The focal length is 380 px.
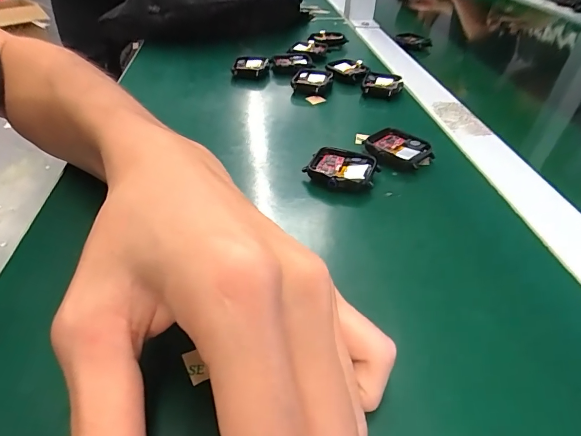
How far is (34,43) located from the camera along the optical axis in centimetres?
28.2

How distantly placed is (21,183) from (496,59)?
197.1 centimetres

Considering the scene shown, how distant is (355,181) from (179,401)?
0.530 feet

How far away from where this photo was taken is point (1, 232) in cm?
129.8

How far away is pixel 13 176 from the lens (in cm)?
164.5

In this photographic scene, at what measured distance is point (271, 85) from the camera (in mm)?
391

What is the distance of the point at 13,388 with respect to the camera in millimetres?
152

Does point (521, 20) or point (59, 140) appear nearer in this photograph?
point (59, 140)

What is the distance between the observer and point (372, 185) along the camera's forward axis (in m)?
0.249

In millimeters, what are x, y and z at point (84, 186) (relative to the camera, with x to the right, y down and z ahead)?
(-133, -21, 244)

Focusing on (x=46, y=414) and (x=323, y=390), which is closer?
(x=323, y=390)

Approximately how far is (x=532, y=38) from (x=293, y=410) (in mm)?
1522

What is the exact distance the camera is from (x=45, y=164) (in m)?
1.592

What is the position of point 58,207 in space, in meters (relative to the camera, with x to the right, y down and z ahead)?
(-0.145, -0.007, 0.237)

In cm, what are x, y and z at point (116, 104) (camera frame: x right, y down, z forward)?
(-9.2, -6.0, 20.0)

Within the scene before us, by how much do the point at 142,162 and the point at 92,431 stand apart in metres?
0.096

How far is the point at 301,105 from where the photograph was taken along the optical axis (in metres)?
0.367

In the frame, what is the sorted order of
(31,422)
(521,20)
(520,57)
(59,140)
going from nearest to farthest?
1. (31,422)
2. (59,140)
3. (521,20)
4. (520,57)

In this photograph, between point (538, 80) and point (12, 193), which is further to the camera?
point (12, 193)

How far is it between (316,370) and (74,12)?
3.657 ft

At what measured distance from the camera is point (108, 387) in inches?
4.18

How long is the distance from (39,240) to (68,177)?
50 mm

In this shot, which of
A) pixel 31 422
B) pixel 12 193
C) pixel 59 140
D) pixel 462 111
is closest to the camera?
pixel 31 422
